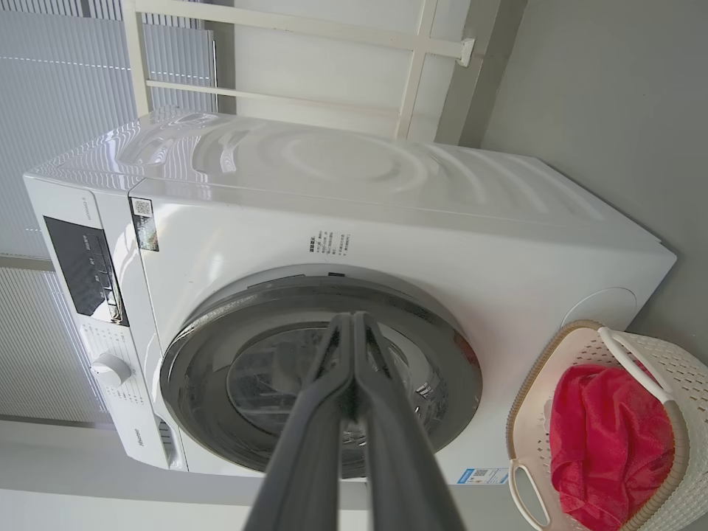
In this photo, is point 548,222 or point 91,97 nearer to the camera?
point 548,222

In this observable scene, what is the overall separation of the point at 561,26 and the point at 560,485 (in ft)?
3.25

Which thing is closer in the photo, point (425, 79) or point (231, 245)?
point (231, 245)

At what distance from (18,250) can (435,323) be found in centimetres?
169.7

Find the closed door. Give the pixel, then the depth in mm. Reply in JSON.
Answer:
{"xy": [273, 376], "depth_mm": 517}

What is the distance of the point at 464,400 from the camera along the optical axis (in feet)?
1.66

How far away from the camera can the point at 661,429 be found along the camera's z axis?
397 millimetres

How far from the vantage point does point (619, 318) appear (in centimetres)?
49.2

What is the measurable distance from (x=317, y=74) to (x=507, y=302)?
1.03 metres

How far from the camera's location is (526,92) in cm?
103.2

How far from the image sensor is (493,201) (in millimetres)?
555

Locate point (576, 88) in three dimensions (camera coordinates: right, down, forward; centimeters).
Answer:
(48.1, -38.3, 82.2)

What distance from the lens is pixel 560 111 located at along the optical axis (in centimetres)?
86.7

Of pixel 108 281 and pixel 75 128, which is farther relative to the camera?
pixel 75 128

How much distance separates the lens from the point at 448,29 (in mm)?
1122

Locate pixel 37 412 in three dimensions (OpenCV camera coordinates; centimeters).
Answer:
(-168.0, 77.5, 175.4)

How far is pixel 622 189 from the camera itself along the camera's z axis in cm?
65.5

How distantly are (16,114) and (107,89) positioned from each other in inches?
13.18
